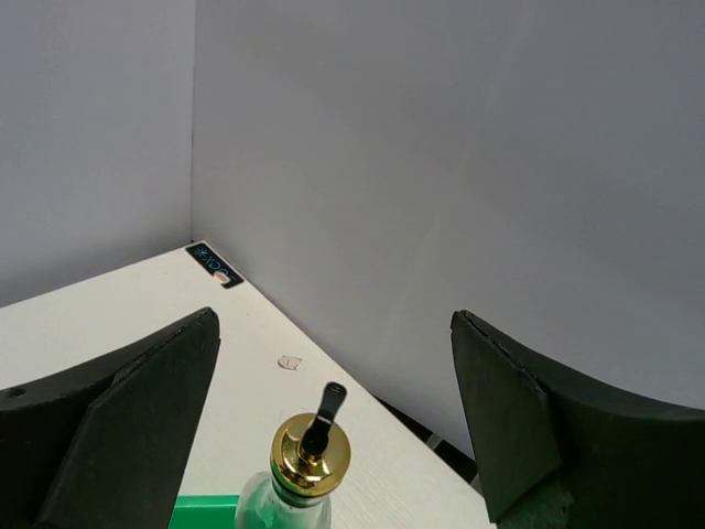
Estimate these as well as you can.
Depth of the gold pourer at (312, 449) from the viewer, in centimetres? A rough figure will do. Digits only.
16
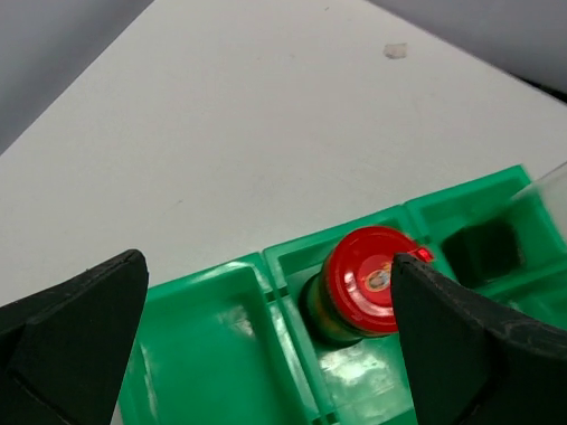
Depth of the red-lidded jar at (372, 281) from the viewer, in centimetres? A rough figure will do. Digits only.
26
